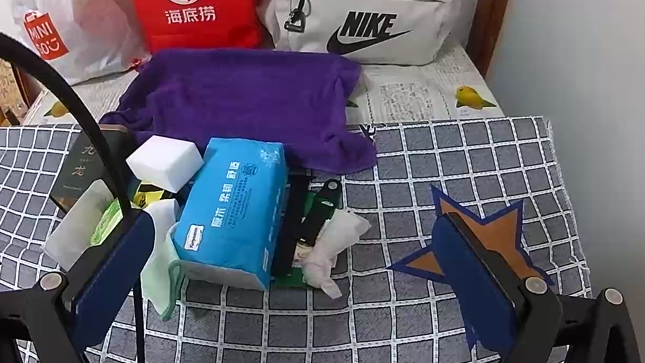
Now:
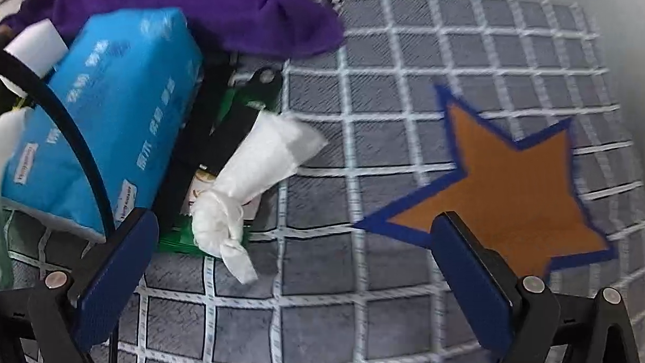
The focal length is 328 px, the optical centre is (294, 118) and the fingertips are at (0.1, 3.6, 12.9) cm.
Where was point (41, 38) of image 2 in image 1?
[187, 155]
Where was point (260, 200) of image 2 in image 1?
[337, 257]
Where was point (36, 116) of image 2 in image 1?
[189, 207]
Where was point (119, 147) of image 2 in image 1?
[262, 230]
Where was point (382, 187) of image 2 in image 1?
[402, 248]
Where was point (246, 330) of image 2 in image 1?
[334, 325]
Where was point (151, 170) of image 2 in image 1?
[272, 241]
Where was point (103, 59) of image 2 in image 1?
[240, 175]
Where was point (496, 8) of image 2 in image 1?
[476, 129]
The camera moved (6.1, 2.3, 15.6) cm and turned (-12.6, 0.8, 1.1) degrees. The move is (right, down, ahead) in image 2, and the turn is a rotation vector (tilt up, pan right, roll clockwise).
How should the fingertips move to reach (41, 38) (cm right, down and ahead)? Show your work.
In image 1: (187, 155)
Lens distortion: too large to triangulate
Depth by eye ≈ 17.1 cm
Right of the camera ≈ -17.4 cm
Down from the camera ≈ -5.5 cm
Offset = (right, down, depth) − fingertips = (-17.4, -5.5, 17.1) − (0.1, 3.6, 12.9) = (-17.5, -9.1, 4.2) cm
Would closing now pinch that exact spot? no
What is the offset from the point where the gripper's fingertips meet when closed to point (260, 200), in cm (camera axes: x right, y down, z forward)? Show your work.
In image 1: (337, 257)
Lens distortion: too large to triangulate
Depth by eye ≈ 18.4 cm
Right of the camera = (x − centre x) × depth / focal length = (260 − 294) × 18.4 / 328 = -1.9 cm
Down from the camera = (y − centre y) × depth / focal length = (200 − 118) × 18.4 / 328 = 4.6 cm
Offset = (right, down, depth) − fingertips = (-1.9, 4.6, 18.4) − (0.1, 3.6, 12.9) = (-2.0, 1.0, 5.5) cm
Would closing now pinch that exact spot? no
